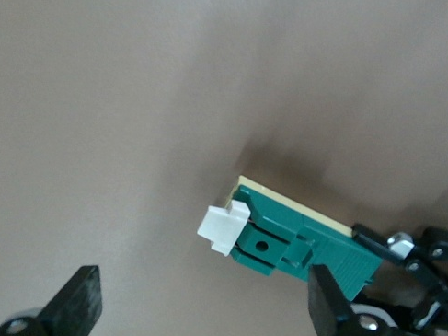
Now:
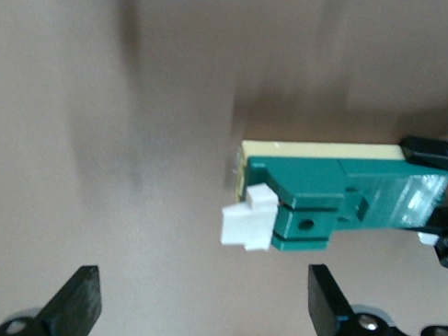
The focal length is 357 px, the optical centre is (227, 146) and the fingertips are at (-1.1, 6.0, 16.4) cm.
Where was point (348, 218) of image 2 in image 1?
[293, 265]
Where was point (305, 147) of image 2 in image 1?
[283, 198]
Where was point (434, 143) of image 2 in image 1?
[377, 235]
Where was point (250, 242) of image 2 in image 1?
[217, 243]
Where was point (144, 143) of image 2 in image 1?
[174, 146]
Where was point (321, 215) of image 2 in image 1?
[275, 243]
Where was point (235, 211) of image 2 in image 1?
[217, 210]
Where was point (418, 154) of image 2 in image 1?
[361, 235]
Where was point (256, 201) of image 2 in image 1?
[234, 208]
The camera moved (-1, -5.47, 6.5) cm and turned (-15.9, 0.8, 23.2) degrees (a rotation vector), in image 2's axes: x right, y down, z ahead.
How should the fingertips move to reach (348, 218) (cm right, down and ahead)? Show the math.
In image 1: (293, 265)
Lens distortion: small
Without the rotation = (293, 265) rotated by (15.9, -0.8, -23.2) degrees = (306, 132)
Shift in y = 132 - 218 = -86 px
Pixels from centre = 132 - 146 = -14 px
Depth = (focal length * move down - pixels from centre * move ahead) / shift = (357 * (-5.47) - (-14) * 6.5) / (-86) = (-1952.79 - (-91)) / (-86) = -1861.79 / (-86) = 21.6 cm
Right of the camera = (x - centre x) * depth / focal length = (348 - 227) * 21.6 / 357 = 7.3 cm
Down from the camera = (y - centre y) * depth / focal length = (218 - 146) * 21.6 / 357 = 4.4 cm
From the fingertips = (right, down, depth) - fingertips = (7.3, 4.4, 21.6) - (-1.1, 6.0, 16.4) = (8.4, -1.6, 5.2) cm
Between the fingers? no
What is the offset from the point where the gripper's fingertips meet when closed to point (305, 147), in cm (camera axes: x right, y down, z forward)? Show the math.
In image 1: (283, 198)
Lens distortion: small
Without the rotation = (283, 198) rotated by (15.9, -0.8, -23.2) degrees = (274, 75)
Shift in y = 75 - 147 = -72 px
Pixels from centre = 75 - 146 = -71 px
Depth = (focal length * move down - pixels from centre * move ahead) / shift = (357 * (-5.47) - (-71) * 6.5) / (-72) = (-1952.79 - (-461.5)) / (-72) = -1491.29 / (-72) = 20.7 cm
Right of the camera = (x - centre x) * depth / focal length = (305 - 227) * 20.7 / 357 = 4.5 cm
Down from the camera = (y - centre y) * depth / focal length = (147 - 146) * 20.7 / 357 = 0.1 cm
From the fingertips = (right, down, depth) - fingertips = (4.5, 0.1, 20.7) - (-1.1, 6.0, 16.4) = (5.6, -5.9, 4.3) cm
Between the fingers? no
